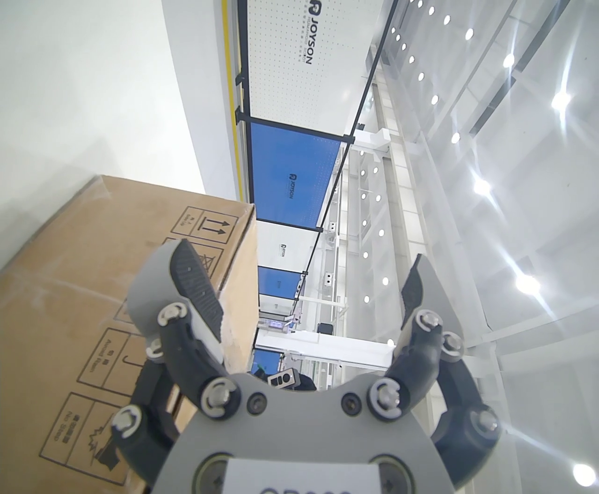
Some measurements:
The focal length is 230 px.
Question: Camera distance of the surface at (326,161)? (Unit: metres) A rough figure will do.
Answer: About 2.4m

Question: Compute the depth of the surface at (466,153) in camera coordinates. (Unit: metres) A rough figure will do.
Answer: About 5.6m

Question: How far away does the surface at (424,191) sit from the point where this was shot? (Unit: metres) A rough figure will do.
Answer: About 6.7m

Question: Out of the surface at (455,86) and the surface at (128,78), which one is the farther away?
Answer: The surface at (455,86)

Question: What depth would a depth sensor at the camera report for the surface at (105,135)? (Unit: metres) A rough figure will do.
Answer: About 0.2m

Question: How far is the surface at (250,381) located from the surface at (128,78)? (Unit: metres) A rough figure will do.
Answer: About 0.3m

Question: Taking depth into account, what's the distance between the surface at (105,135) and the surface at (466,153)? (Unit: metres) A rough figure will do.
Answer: About 7.2m

